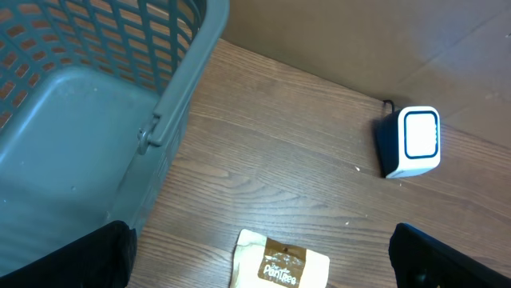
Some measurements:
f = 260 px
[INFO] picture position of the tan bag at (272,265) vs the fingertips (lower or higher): Lower.
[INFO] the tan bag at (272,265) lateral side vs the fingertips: Right.
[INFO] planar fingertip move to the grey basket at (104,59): Left 0.234 m / up 0.016 m.
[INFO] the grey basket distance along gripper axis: 0.340 m.
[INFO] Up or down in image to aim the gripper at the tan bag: Down.
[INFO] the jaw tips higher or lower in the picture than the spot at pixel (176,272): Higher.
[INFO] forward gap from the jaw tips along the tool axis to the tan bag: 0.212 m.
